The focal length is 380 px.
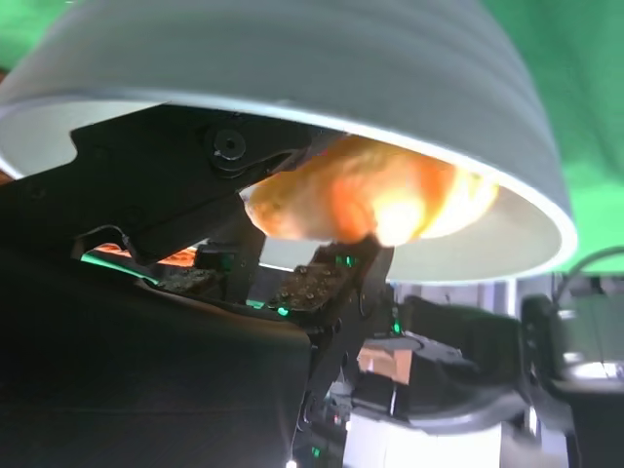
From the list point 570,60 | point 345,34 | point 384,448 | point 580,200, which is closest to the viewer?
point 345,34

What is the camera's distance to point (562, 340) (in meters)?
0.226

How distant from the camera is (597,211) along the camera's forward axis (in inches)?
12.18

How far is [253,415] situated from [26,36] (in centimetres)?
24.5

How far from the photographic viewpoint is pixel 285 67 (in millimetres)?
57

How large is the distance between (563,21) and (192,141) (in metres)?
0.160

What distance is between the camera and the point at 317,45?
0.201ft

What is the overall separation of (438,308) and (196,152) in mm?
217

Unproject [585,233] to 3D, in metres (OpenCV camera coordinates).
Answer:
(0.250, 0.001, 0.349)

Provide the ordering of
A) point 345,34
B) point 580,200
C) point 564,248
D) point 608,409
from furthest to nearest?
point 580,200, point 608,409, point 564,248, point 345,34

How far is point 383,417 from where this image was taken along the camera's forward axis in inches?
10.53

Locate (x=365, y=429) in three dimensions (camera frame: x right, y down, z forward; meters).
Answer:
(0.308, 1.252, 2.397)

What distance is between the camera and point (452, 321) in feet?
0.817

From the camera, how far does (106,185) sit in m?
0.067

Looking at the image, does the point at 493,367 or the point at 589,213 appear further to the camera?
the point at 589,213

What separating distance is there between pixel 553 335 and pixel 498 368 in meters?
0.038

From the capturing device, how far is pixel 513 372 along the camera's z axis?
0.234 m

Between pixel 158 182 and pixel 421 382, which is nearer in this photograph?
pixel 158 182

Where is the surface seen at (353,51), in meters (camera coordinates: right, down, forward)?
(0.006, -0.031, 0.063)

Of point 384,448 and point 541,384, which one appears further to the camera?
point 384,448

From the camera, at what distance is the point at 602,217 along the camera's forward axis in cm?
31.8

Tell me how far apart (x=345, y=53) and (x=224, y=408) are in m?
0.062

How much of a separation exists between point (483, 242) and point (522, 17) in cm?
9.5
